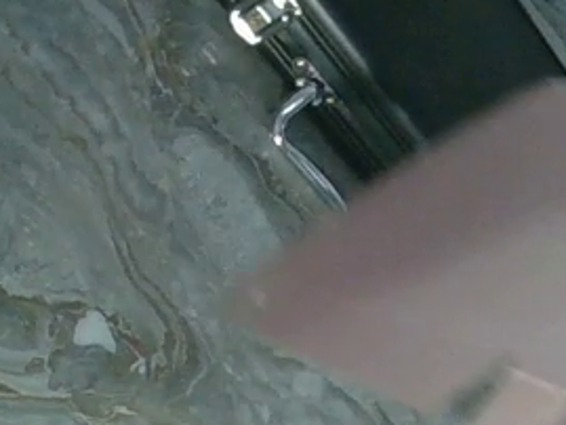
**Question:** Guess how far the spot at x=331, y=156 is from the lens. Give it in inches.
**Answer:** roughly 20.4 in

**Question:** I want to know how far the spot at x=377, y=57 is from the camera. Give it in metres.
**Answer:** roughly 0.472 m

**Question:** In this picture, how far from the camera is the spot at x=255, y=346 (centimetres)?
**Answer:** roughly 42.7 cm

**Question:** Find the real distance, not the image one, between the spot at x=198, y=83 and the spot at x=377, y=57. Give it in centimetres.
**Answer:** roughly 10.1 cm

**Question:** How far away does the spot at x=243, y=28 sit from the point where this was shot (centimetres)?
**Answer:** roughly 47.3 cm

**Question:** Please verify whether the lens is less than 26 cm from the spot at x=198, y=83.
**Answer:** nope

